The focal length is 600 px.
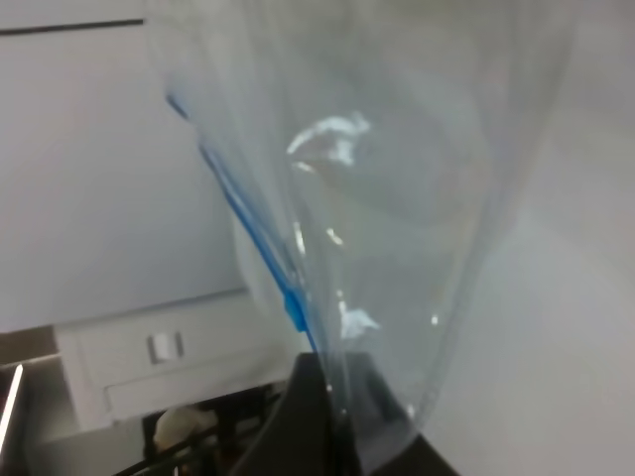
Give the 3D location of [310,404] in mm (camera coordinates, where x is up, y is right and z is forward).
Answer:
(-26, -1, 94)

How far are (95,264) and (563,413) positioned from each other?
2.347 ft

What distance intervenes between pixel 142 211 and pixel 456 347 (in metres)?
0.611

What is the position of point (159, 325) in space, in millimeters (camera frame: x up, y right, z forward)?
(-189, -350, 1325)

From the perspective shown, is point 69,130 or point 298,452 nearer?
point 298,452

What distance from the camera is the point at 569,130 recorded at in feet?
0.531

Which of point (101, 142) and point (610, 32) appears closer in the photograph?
point (610, 32)

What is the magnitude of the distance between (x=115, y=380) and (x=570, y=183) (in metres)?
1.347

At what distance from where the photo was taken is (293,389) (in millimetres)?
100

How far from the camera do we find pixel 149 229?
0.797 metres

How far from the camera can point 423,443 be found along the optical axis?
0.276 feet

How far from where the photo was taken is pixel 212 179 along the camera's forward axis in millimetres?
780

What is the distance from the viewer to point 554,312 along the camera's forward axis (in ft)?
0.605

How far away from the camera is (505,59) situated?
0.187 meters

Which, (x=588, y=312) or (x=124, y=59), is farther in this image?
(x=124, y=59)

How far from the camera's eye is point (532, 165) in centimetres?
18.0

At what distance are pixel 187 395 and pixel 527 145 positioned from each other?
1.342 meters

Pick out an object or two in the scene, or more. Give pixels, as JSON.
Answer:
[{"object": "blue strip", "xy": [252, 231]}]
